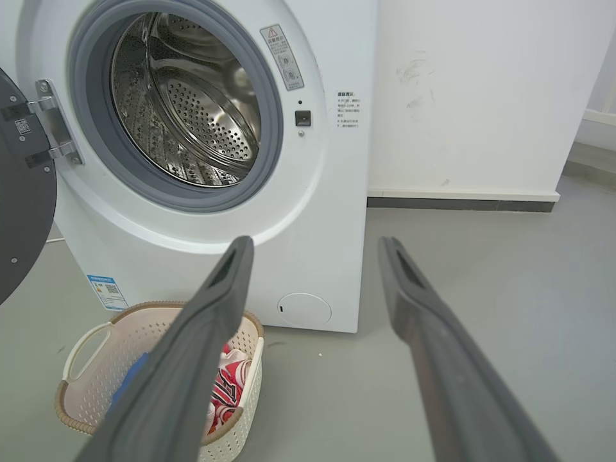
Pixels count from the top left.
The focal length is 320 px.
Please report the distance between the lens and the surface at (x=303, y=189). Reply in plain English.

About 0.517 meters from the camera.

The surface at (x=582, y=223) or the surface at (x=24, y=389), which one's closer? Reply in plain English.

The surface at (x=24, y=389) is closest.

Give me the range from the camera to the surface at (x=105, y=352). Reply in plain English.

I'd estimate 0.563 meters.

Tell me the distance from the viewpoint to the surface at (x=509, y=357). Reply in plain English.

It's 0.655 meters away.

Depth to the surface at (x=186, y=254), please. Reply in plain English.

It's roughly 0.615 meters from the lens.

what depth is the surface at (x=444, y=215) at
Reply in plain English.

That's 1.105 meters.

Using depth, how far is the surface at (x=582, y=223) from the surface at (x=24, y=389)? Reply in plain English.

Approximately 1.570 meters.

